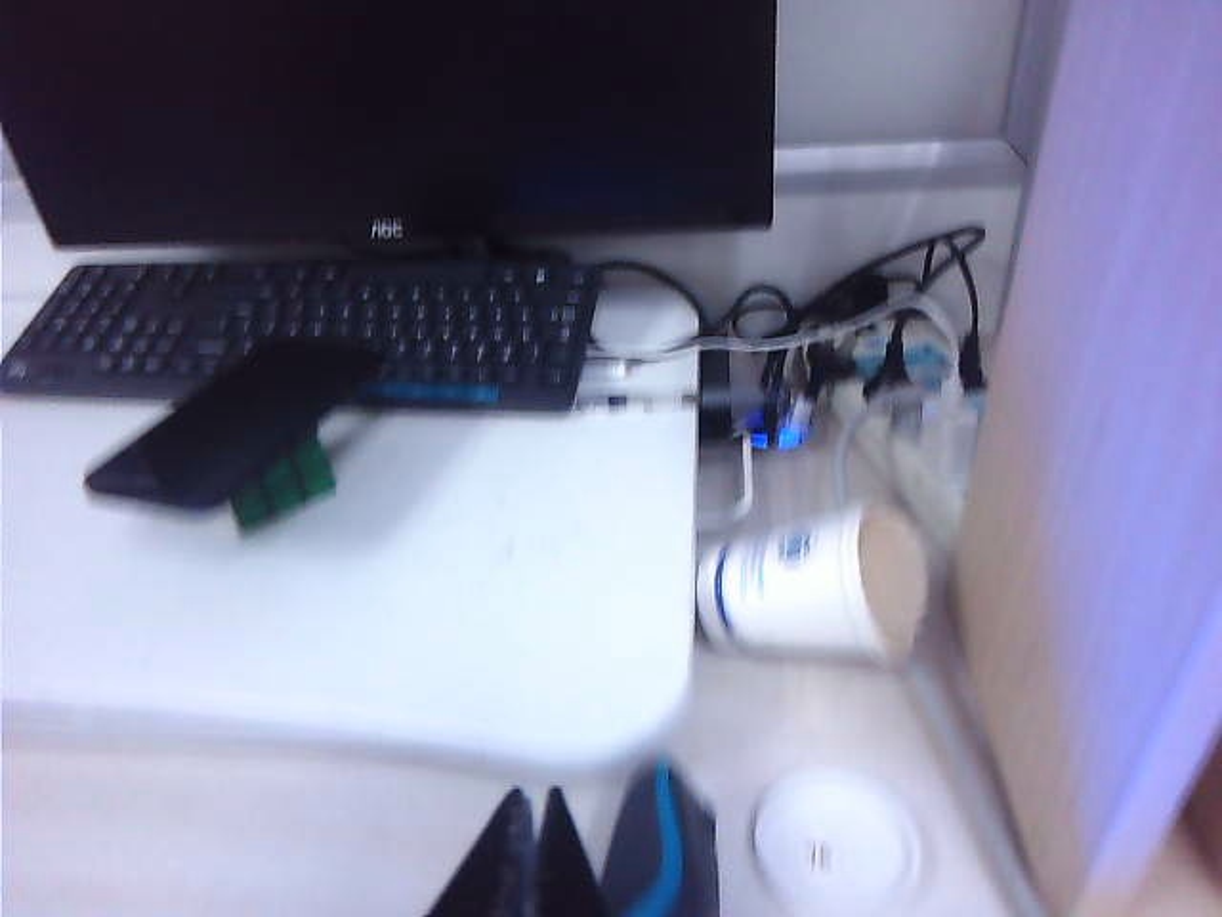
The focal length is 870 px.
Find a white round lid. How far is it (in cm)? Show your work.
Location: (835, 833)
Opposite edges: (753, 842), (923, 842)
Size in pixels = 923 - 753 = 170 px
Real size ≈ 7.1 cm
Depth = focal length * real size / size in pixels = 870 * 7.1 / 170 = 36.3 cm
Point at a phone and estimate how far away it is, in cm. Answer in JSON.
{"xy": [231, 426], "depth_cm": 45.5}
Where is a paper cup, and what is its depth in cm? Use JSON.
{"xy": [812, 583], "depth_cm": 40.4}
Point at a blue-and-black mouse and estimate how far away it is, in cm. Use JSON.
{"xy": [659, 849], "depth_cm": 31.9}
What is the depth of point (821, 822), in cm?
38.1
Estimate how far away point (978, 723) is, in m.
0.418
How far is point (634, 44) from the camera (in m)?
0.539
